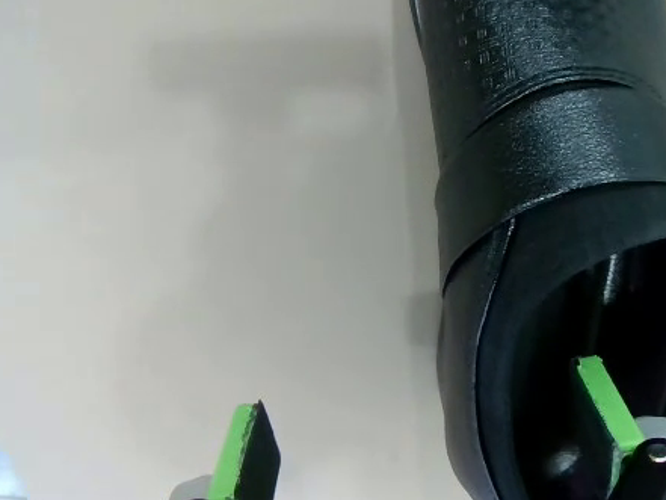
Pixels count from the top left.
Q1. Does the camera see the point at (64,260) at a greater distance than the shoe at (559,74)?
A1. yes

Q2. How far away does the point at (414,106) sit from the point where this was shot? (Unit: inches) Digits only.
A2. 7.0

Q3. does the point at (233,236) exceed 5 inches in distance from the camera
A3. yes

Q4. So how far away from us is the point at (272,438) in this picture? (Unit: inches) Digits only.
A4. 5.2

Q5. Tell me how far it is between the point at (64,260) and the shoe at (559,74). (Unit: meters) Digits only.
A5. 0.184

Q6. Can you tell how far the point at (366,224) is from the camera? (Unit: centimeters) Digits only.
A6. 19.3

